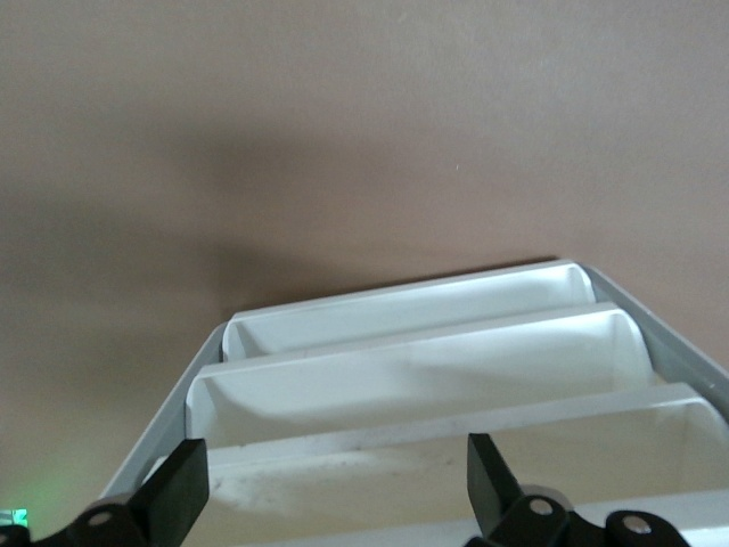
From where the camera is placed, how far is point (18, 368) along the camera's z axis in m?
0.363

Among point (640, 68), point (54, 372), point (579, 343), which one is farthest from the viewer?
point (54, 372)

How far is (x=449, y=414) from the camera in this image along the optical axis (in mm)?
265

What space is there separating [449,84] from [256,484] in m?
0.251

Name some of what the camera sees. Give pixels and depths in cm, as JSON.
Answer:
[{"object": "stacked white handle lips", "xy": [433, 375], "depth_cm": 26.0}]

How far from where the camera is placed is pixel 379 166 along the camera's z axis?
0.971 feet

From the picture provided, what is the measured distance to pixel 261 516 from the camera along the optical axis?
207 mm

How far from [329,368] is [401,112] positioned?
16.7 centimetres

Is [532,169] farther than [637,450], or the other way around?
[532,169]

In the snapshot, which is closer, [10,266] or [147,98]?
[147,98]

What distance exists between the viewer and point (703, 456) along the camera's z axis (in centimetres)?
18.1

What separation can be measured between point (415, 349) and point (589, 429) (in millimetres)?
99

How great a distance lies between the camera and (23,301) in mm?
337

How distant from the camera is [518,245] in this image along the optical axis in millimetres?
318

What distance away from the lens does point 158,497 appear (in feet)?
0.382

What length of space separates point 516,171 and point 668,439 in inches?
7.12

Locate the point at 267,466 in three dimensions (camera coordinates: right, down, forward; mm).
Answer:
(-47, 87, 204)

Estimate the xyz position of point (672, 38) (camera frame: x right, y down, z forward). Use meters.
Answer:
(0.184, -0.145, 0.265)
